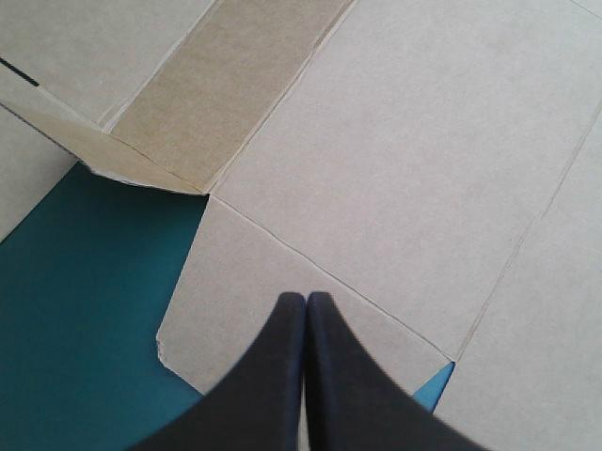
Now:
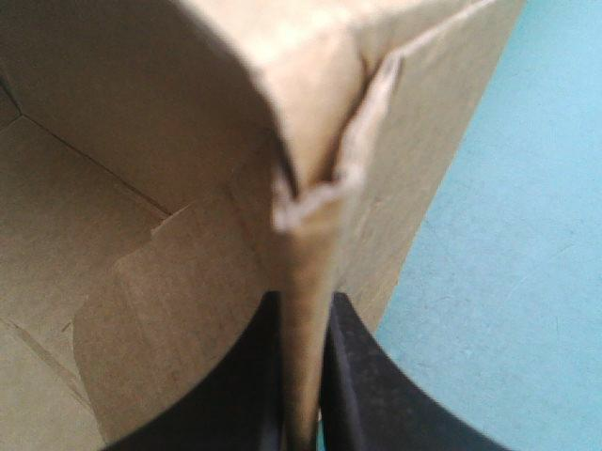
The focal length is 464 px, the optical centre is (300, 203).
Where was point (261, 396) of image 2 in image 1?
on the gripper
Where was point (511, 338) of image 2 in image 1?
[392, 52]
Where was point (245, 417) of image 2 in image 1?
on the gripper
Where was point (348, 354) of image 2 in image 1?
on the gripper
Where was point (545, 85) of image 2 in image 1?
out of view
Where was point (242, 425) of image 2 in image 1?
on the gripper
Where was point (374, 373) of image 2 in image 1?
on the gripper
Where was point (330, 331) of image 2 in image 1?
on the gripper
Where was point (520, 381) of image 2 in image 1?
[399, 74]
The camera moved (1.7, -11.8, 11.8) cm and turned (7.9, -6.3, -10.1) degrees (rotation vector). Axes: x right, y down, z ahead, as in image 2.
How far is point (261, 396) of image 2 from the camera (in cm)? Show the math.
In image 1: it moves with the camera, so can't triangulate
Depth by eye ≈ 7.3 cm
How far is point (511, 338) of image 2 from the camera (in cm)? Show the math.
In image 1: (392, 52)
Lens distortion: small
Corrected for the turn = (392, 52) rotated by (-7.9, 6.3, 10.1) degrees = (462, 139)
Parallax in y = 139 − 338 = -199 px
Pixels from centre = 139 − 203 = -64 px
Depth = (focal length × move down − pixels from centre × move ahead) / parallax = (464 × (-11.8) − (-64) × 11.8) / (-199) = (-5475.2 − (-755.2)) / (-199) = -4720 / (-199) = 23.7 cm
